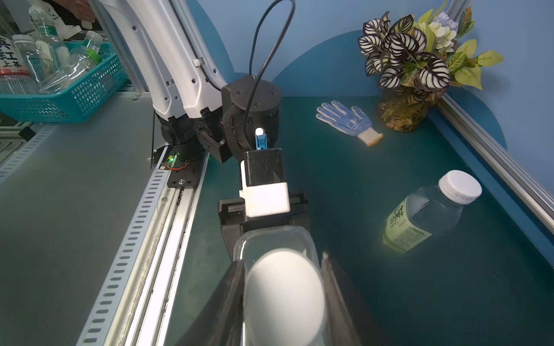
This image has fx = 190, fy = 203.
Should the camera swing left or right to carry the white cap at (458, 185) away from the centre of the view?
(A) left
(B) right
A
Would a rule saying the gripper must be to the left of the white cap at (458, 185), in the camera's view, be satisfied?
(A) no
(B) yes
B
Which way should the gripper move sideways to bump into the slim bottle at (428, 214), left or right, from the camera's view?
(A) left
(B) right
B
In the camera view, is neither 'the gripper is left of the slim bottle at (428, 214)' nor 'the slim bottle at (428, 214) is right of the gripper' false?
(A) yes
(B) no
A
